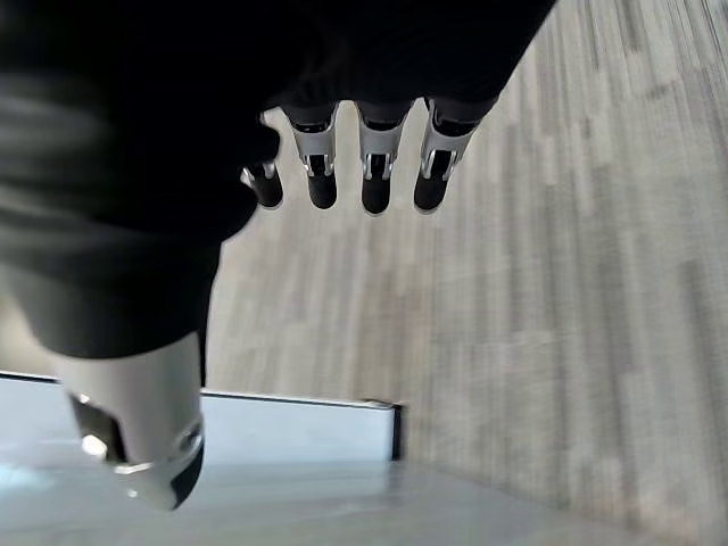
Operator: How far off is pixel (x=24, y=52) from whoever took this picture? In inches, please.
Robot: 1.5 in
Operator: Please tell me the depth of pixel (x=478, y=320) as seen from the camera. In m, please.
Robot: 0.833 m
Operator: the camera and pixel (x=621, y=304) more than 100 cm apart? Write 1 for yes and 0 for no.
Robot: 0
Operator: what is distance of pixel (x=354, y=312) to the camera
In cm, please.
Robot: 109.5 cm
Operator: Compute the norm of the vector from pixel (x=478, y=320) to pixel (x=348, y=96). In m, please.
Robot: 0.815 m
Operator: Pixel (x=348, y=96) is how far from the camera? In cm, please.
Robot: 8.7 cm
